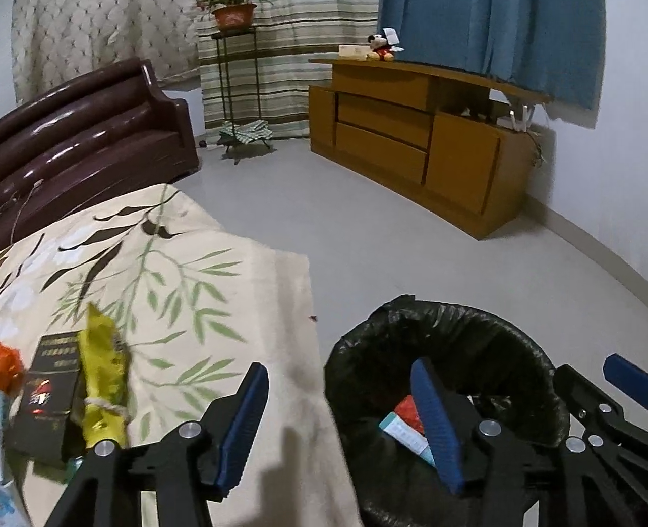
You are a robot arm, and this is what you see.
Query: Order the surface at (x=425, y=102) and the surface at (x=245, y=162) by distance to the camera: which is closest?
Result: The surface at (x=425, y=102) sits closer.
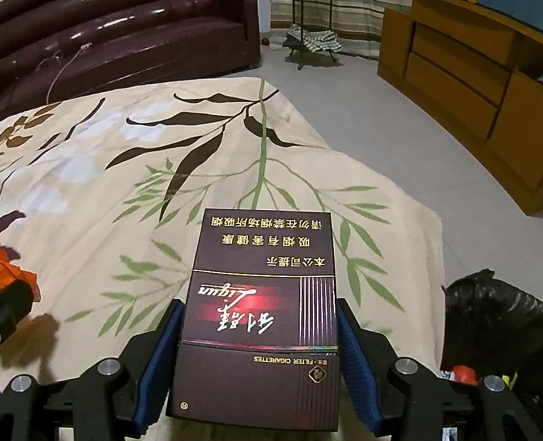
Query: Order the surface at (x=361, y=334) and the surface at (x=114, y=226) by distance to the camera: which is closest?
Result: The surface at (x=361, y=334) sits closer.
